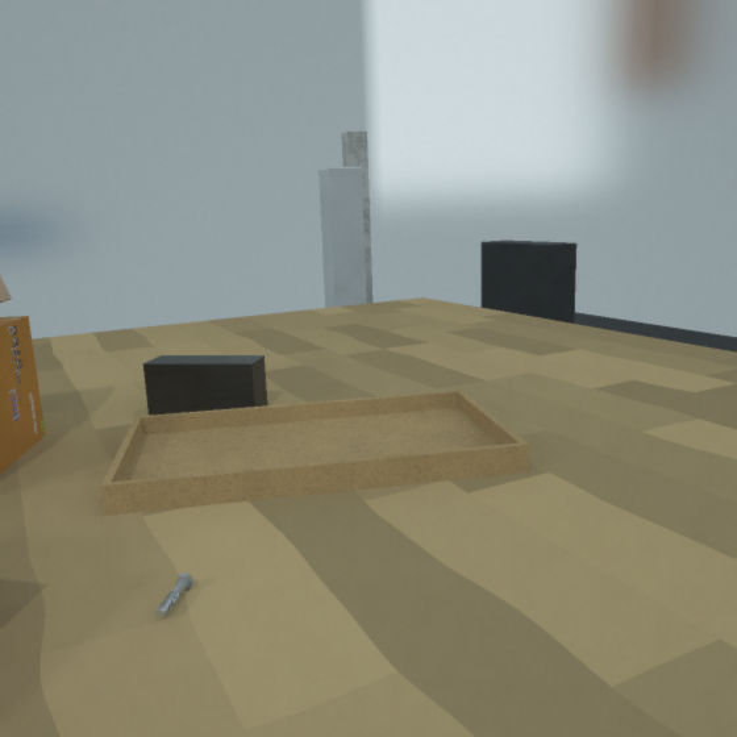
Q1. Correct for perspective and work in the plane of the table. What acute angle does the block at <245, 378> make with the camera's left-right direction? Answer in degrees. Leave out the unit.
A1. 10

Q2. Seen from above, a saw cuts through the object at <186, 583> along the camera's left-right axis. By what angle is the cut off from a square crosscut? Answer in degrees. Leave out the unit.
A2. 10

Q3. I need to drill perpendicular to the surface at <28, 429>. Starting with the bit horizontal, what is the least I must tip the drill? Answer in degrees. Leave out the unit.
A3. 0

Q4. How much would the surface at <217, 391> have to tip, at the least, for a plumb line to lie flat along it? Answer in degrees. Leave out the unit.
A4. 0

